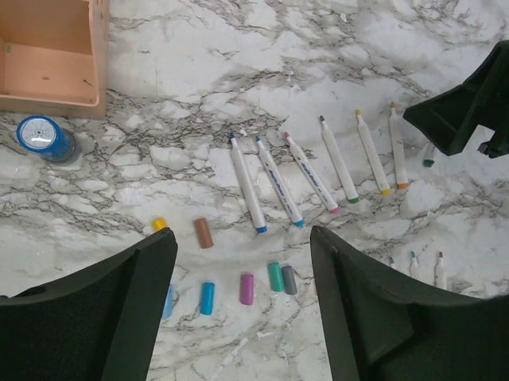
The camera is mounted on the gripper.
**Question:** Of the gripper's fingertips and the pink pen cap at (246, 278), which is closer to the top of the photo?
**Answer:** The gripper's fingertips.

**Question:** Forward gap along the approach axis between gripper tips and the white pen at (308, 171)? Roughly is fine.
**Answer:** 17 cm.

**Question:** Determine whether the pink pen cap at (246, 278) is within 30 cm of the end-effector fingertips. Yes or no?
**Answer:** Yes.

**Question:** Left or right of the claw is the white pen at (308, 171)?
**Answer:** Right.

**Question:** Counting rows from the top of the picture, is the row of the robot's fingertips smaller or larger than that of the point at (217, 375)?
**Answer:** Smaller.

